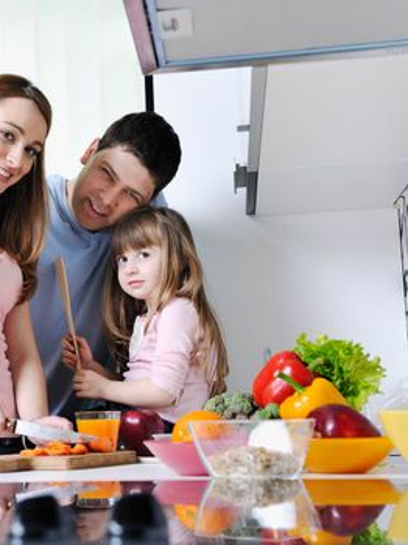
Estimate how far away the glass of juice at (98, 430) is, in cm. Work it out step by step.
Edges: (76, 428), (120, 428)
Actual size ≈ 6.5 cm
Size in pixels = 120 - 76 = 44 px
Focal length ≈ 850 px
Distance = focal length · actual size / size in pixels = 850 · 6.5 / 44 = 125.6 cm
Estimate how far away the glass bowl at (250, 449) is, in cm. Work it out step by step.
Edges: (191, 435), (312, 434)
Actual size ≈ 12.2 cm
Size in pixels = √((312 - 191)² + (435 - 434)²) = 121 px
Distance = focal length · actual size / size in pixels = 850 · 12.2 / 121 = 85.7 cm
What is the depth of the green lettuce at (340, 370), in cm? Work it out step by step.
Edges: (302, 333), (373, 395)
Actual size ≈ 15.8 cm
Size in pixels = √((373 - 302)² + (395 - 333)²) = 94 px
Distance = focal length · actual size / size in pixels = 850 · 15.8 / 94 = 142.9 cm
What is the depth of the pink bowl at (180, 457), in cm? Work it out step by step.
Edges: (145, 441), (207, 475)
Actual size ≈ 8.0 cm
Size in pixels = √((207 - 145)² + (475 - 441)²) = 71 px
Distance = focal length · actual size / size in pixels = 850 · 8.0 / 71 = 95.8 cm
